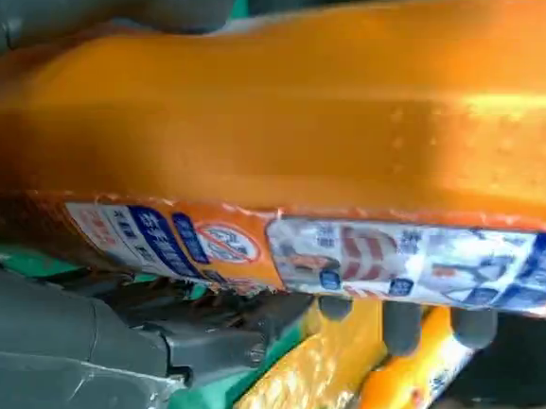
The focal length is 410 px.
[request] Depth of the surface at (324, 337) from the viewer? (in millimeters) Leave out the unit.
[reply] 457
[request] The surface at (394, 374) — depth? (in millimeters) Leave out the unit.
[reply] 527
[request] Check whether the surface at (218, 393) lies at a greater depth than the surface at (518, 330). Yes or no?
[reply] No
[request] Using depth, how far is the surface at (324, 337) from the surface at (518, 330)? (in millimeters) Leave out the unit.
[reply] 322
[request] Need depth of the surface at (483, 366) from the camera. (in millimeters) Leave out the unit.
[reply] 628
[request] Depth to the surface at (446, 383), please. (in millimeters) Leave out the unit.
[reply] 554
